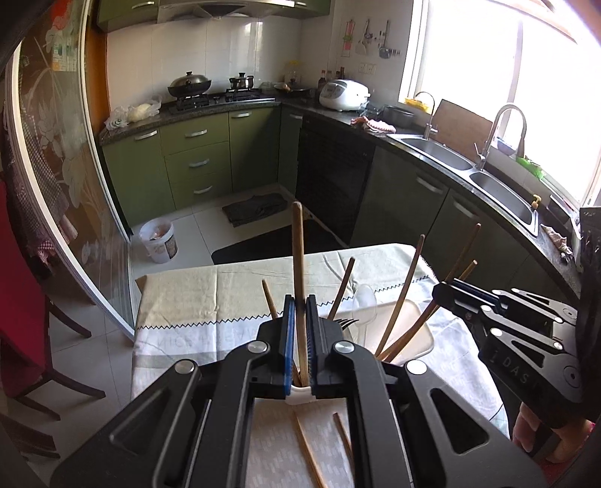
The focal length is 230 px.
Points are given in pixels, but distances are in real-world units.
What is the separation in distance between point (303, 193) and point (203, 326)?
4.620 feet

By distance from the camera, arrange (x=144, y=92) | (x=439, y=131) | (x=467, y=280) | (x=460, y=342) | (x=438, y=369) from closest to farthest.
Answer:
(x=438, y=369) < (x=460, y=342) < (x=467, y=280) < (x=439, y=131) < (x=144, y=92)

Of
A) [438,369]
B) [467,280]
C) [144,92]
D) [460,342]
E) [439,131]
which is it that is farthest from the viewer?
[144,92]

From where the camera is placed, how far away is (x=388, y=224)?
105.8 cm

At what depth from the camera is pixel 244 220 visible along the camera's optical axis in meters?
1.635

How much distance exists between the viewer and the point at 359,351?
7.5 cm

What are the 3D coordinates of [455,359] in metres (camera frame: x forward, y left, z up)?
(0.306, -0.279, -0.201)

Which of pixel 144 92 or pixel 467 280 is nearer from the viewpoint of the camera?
pixel 467 280

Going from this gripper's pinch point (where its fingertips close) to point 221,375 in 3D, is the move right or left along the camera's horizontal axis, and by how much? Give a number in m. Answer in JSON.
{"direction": "left", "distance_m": 0.024}

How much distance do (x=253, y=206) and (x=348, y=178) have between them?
83.4 cm

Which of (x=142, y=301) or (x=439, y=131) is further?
(x=439, y=131)

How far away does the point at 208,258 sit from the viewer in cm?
136.5

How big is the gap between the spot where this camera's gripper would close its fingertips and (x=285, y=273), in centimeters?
29.9

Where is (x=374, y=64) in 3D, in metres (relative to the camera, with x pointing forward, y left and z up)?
(1.215, -0.547, 1.305)

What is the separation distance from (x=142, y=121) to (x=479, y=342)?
1717 millimetres

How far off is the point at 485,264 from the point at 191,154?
5.627 feet

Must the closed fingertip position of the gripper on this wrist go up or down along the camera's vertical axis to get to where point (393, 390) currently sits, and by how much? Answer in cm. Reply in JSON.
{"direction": "down", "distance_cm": 1.7}

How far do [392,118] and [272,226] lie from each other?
108.1 cm

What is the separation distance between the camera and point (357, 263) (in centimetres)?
45.8

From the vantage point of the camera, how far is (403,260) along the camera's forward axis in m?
0.476

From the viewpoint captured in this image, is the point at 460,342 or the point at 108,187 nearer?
the point at 460,342

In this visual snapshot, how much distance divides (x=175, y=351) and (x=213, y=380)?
11.81 inches

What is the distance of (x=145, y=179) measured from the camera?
1253mm

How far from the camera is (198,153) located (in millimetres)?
1366

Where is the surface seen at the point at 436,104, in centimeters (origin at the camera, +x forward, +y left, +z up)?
(107.3, -87.9, 90.0)

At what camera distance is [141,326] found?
1.009 ft

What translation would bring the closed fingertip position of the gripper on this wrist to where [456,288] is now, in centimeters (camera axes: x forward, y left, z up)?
(0.8, -11.5, 0.4)
